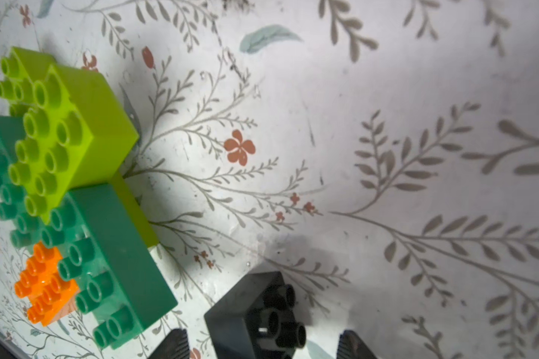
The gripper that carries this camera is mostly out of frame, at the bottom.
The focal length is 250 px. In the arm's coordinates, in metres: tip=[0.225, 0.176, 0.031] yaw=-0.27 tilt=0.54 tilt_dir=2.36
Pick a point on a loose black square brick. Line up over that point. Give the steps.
Loose black square brick: at (257, 340)
Where the gripper would land: (264, 346)
Error right in the image ≈ 0.003 m
Error up in the image ≈ 0.010 m
Image right, in the arm's axes = (cos(yaw), sin(yaw)) = (cos(-0.27), sin(-0.27)) = (0.964, -0.267)
Image up, in the arm's axes = (-sin(yaw), cos(yaw)) = (0.267, 0.964)
Move = error right × image right + error up × image up = 0.003 × (0.964, -0.267) + 0.010 × (0.267, 0.964) = (0.006, 0.009) m
New position = tip + move = (0.225, 0.176) + (0.006, 0.009) = (0.231, 0.185) m
Distance to move = √(0.006² + 0.009²) = 0.011 m
Lined up before the move (within 0.02 m)? 0.011 < 0.02, so yes
